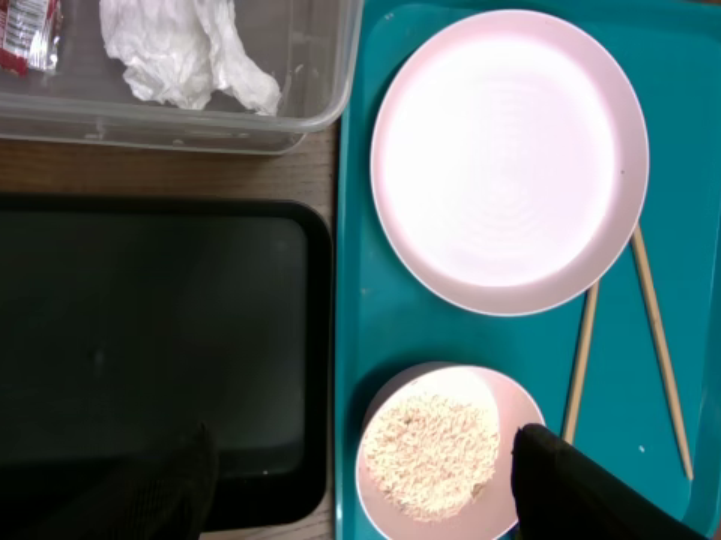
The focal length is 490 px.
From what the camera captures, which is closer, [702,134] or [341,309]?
[341,309]

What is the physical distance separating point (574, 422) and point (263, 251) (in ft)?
0.82

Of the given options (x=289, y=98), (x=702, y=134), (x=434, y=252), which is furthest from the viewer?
(x=702, y=134)

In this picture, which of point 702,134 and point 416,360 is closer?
point 416,360

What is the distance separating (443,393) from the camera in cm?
31.6

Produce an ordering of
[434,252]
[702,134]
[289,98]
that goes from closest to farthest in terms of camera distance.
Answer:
[289,98] → [434,252] → [702,134]

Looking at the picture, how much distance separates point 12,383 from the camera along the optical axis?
28.1 cm

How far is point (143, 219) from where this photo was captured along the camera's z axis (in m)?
0.28

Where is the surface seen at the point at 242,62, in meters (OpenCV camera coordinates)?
(-0.057, -0.101, 0.238)

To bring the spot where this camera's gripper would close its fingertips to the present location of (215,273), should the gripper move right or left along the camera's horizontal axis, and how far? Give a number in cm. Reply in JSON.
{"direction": "left", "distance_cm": 8.8}

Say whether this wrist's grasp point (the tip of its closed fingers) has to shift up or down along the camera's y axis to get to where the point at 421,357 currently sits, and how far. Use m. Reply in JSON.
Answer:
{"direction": "down", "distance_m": 0.024}

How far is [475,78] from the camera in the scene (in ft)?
1.00

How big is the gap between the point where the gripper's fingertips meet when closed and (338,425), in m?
0.22

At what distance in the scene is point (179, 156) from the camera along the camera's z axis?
11.25 inches

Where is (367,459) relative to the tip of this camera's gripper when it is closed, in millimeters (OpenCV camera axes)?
(4, 85, 210)

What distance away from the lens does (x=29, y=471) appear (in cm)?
28.8

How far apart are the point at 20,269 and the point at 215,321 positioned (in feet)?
0.36

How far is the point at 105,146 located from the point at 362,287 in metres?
0.17

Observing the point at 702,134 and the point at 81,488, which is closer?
the point at 81,488

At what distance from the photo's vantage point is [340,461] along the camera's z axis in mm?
308

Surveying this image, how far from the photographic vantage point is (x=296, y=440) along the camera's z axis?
31.7 centimetres

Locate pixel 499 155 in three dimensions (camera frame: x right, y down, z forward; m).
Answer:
(0.091, -0.075, 0.316)

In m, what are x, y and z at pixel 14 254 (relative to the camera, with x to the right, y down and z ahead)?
(-0.194, -0.009, 0.274)

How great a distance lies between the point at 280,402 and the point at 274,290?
0.07m

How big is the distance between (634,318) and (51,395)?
15.27 inches

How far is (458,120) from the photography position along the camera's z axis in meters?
0.31

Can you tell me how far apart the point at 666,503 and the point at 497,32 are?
37.3 cm
